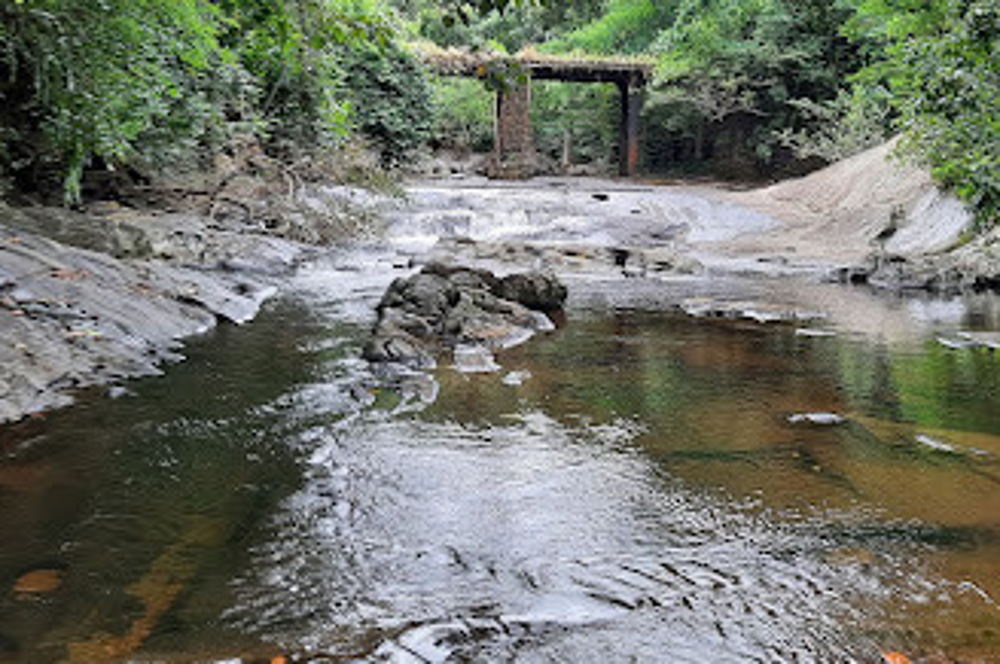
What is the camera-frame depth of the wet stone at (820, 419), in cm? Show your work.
Opposite edges: (788, 417), (844, 420)
Actual size across the line of sight: about 34.2 cm
Size in the image = sqrt((844 - 788)^2 + (420 - 417)^2) = 56 px
Focal length: about 920 px
Depth = focal length * actual size / size in the image = 920 * 34.2 / 56 = 561.9 cm
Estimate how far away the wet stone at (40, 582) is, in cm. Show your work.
Opposite edges: (13, 582), (62, 582)
Actual size across the line of sight: about 15.9 cm
Size in the image = 62 - 13 = 49 px
Depth = focal length * actual size / size in the image = 920 * 15.9 / 49 = 298.5 cm
